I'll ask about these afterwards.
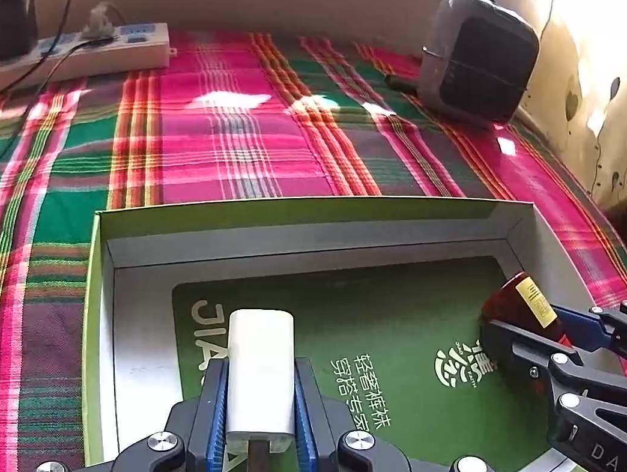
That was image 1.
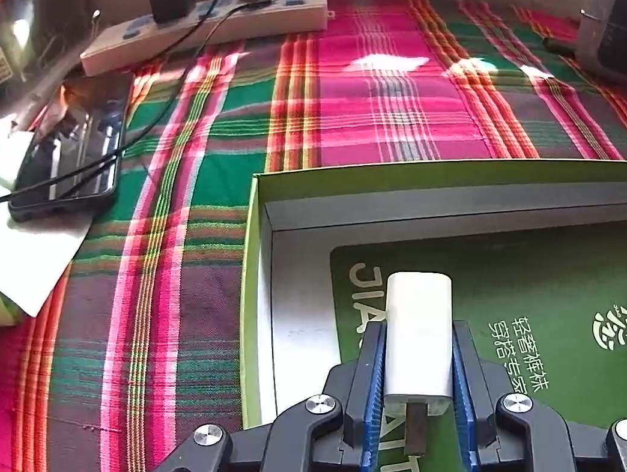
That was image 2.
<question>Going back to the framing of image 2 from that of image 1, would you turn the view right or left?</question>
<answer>left</answer>
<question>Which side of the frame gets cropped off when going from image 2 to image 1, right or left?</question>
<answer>left</answer>
